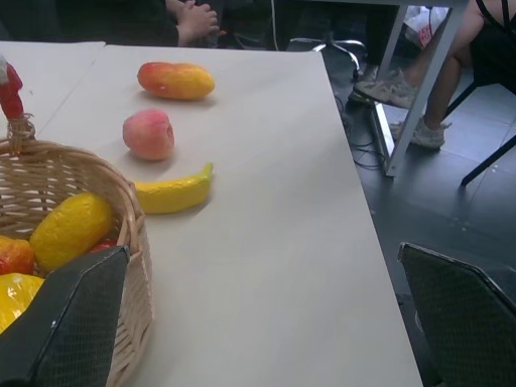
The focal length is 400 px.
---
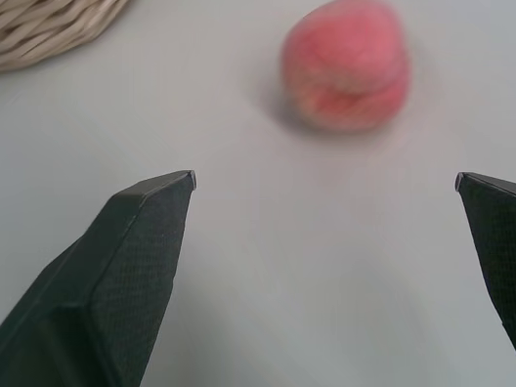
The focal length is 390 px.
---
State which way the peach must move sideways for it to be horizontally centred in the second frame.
Left.

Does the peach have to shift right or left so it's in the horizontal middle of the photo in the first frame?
Right.

